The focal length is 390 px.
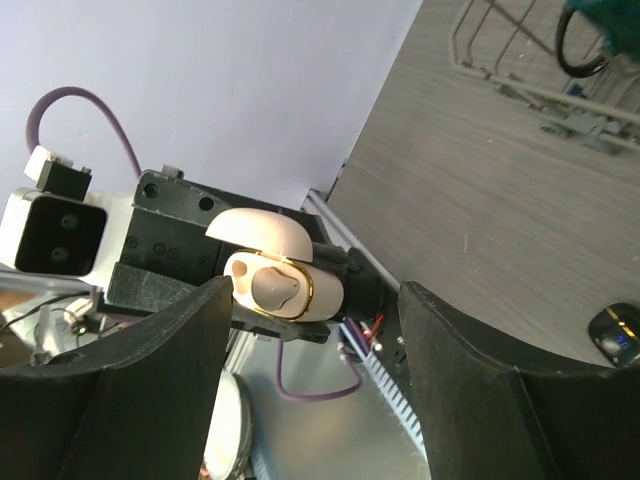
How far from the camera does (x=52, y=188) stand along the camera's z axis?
204 mm

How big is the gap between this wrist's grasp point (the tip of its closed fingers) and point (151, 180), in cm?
11.2

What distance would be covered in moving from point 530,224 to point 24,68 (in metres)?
0.67

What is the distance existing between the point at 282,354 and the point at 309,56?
546 millimetres

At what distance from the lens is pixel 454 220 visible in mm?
481

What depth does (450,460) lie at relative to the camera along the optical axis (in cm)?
8.9

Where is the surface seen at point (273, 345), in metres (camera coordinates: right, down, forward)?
(-0.096, 0.213, 0.786)

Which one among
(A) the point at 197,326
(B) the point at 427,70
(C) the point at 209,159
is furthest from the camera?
(C) the point at 209,159

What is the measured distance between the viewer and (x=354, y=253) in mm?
621

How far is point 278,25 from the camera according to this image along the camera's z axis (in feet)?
2.04

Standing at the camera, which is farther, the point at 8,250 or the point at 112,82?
the point at 112,82

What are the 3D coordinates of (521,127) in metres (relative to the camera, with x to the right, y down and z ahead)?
(0.221, -0.124, 0.428)

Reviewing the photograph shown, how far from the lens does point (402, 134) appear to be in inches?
23.39

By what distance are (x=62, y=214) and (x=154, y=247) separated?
0.157 feet

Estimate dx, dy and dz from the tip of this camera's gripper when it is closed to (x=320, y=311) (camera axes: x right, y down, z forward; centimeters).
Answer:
(0.2, 1.0, 0.2)

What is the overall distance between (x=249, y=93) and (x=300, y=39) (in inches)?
4.81

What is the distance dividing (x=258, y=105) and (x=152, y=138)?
0.18m

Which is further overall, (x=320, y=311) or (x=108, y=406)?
(x=320, y=311)

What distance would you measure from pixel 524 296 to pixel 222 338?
349mm

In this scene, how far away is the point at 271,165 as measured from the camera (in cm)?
74.0

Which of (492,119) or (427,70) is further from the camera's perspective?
(427,70)

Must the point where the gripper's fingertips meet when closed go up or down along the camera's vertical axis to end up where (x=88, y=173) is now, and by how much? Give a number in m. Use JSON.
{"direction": "up", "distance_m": 0.055}

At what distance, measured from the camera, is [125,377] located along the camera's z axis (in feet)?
0.23

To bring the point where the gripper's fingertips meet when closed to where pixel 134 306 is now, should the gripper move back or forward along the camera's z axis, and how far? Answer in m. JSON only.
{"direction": "forward", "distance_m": 0.049}

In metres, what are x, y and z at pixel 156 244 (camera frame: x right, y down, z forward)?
(-0.091, 0.003, 0.215)

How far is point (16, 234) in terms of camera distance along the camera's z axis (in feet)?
0.61

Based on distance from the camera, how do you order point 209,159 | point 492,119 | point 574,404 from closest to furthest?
point 574,404
point 492,119
point 209,159
